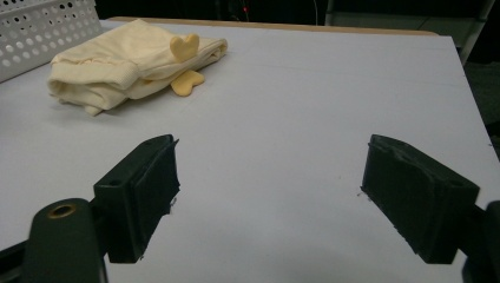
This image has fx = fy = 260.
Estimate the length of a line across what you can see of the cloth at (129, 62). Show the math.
True size ≈ 17.4 cm
Endpoints: (53, 96), (192, 35)
Apparent size = √((192 - 53)² + (96 - 35)²) = 152 px
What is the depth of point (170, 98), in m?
0.30
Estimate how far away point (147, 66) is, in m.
0.28
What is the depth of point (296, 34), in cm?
42.8
